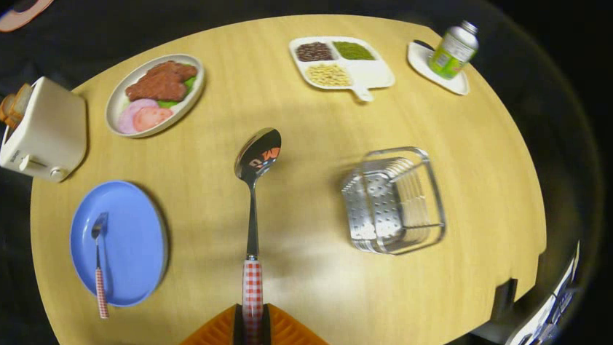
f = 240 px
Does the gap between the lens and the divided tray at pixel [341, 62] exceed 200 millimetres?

yes

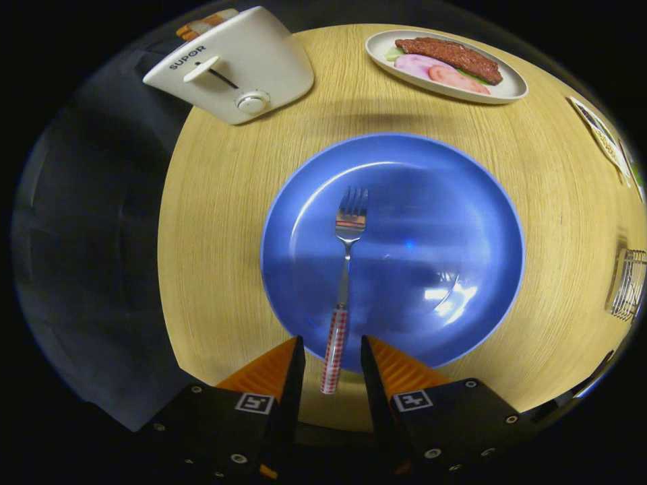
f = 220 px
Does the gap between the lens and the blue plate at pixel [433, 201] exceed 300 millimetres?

no

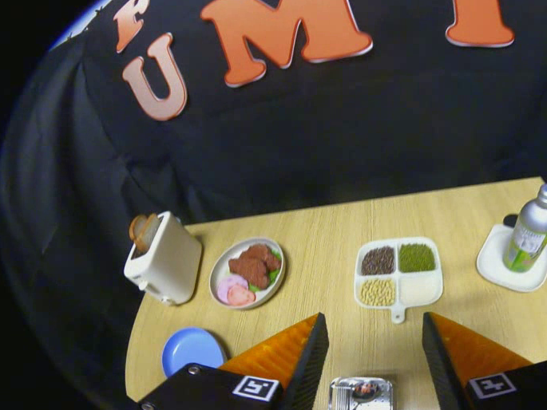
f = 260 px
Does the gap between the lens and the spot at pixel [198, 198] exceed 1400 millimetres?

no

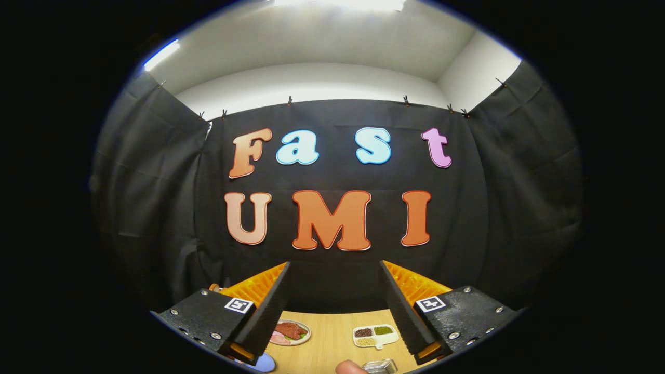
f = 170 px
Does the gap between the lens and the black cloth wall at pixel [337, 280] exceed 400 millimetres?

yes

